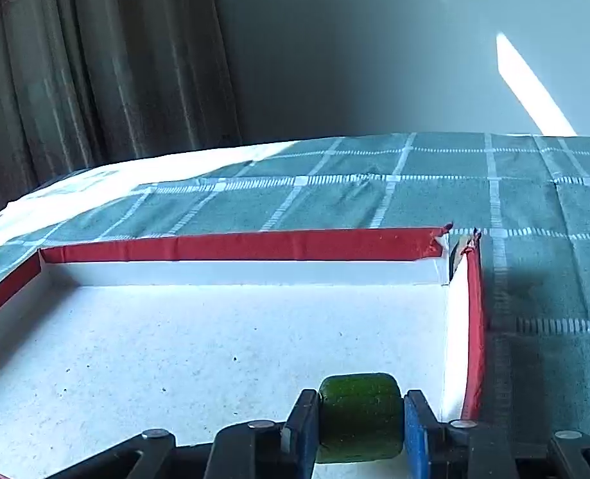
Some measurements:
Roughly how far is the stubby green cucumber chunk at (360, 424) from the shallow red cardboard tray at (238, 248) in the actual scene? -> About 18.5 centimetres.
Looking at this photo, would you say the stubby green cucumber chunk at (360, 424) is nearer to the camera than the spot at (213, 189)? Answer yes or no. -> Yes.
Distance from camera to the shallow red cardboard tray at (238, 248): does it exceed 59 centimetres? Answer yes or no. -> No.
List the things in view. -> A black gripper, a short green object, a shallow white tray with red edges, a teal checked cloth, a dark curtain and a plain wall.
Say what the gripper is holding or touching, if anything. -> A stubby dark green chunk, like cucumber
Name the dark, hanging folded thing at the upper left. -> A curtain
